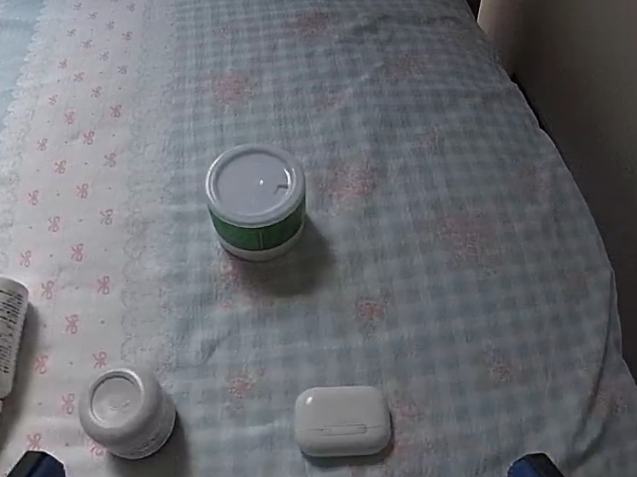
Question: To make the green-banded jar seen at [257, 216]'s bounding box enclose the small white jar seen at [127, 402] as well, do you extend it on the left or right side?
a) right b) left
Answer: b)

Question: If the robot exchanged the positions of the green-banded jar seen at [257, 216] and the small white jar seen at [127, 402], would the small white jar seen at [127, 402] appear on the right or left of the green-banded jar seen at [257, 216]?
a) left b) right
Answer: b)

